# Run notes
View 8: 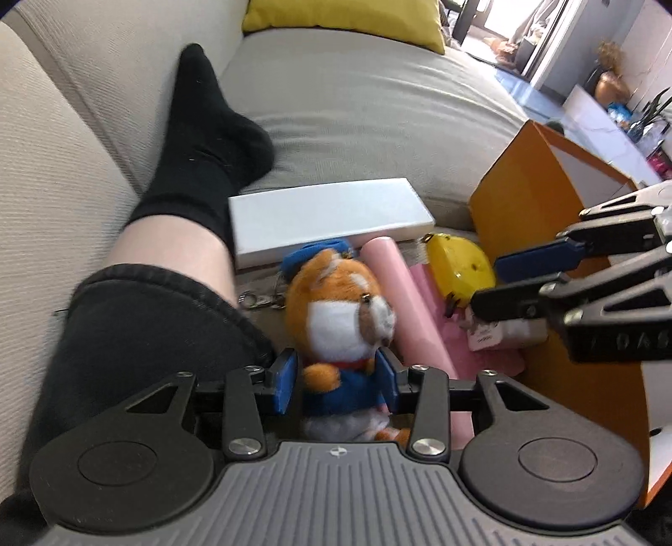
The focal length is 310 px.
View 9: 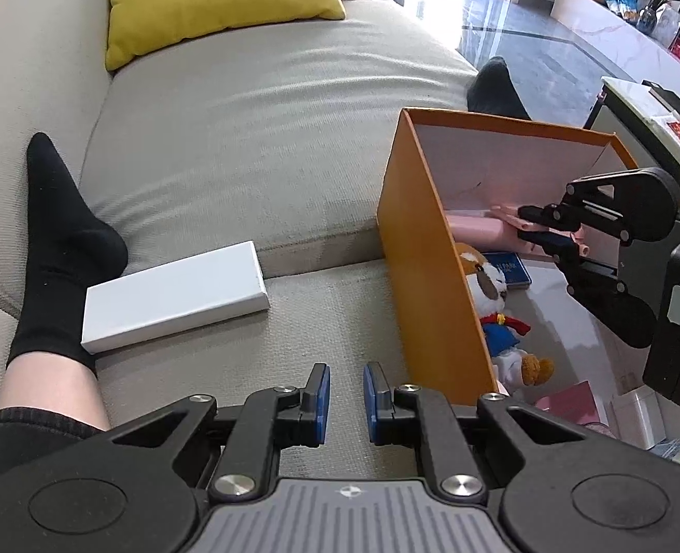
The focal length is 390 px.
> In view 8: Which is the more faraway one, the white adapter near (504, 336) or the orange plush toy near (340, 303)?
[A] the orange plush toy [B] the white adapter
[B] the white adapter
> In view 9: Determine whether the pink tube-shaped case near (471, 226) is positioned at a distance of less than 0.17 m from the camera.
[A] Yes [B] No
[B] No
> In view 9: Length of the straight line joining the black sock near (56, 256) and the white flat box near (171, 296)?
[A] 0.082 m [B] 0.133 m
[B] 0.133 m
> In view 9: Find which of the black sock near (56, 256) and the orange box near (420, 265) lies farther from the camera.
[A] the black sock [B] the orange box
[A] the black sock
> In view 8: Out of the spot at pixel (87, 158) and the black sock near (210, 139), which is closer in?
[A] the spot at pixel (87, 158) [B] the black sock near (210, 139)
[A] the spot at pixel (87, 158)
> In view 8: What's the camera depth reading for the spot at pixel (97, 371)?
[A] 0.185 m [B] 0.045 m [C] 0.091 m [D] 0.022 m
[C] 0.091 m
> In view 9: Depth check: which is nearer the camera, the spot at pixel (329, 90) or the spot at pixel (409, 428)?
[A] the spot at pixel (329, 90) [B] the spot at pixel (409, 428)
[B] the spot at pixel (409, 428)
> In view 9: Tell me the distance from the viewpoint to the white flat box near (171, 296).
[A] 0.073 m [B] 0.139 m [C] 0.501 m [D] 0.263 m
[D] 0.263 m
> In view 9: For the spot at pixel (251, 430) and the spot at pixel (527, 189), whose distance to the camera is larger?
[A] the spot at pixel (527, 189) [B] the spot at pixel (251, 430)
[A] the spot at pixel (527, 189)
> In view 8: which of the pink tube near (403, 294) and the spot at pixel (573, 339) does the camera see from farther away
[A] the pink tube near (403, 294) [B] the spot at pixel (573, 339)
[A] the pink tube near (403, 294)
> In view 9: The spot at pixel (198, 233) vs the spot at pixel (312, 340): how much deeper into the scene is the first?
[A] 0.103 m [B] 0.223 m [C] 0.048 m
[C] 0.048 m
